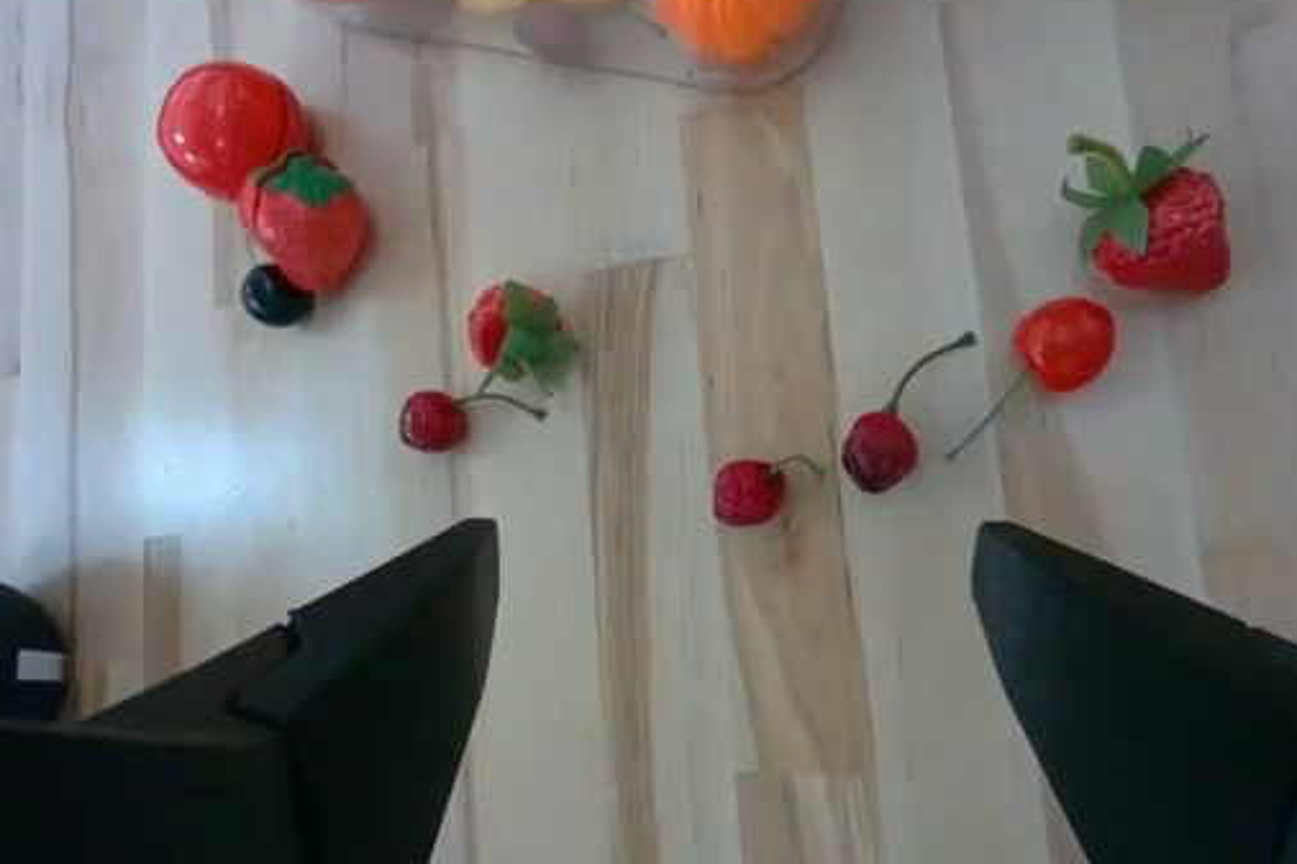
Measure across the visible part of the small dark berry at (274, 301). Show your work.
Physical span ≈ 2.5 cm
Edges: (246, 277), (299, 322)
Apparent span = √((299 − 246)² + (322 − 277)²) = 70 px
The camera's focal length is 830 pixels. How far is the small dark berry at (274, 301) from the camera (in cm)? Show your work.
Distance = focal length × physical span / apparent span = 830 × 2.5 / 70 = 29.6 cm
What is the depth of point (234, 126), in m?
0.313
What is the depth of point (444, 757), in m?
0.087
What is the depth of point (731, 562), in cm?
26.4
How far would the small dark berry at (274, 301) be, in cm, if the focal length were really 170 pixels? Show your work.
Distance = focal length × physical span / apparent span = 170 × 2.5 / 70 = 6.1 cm
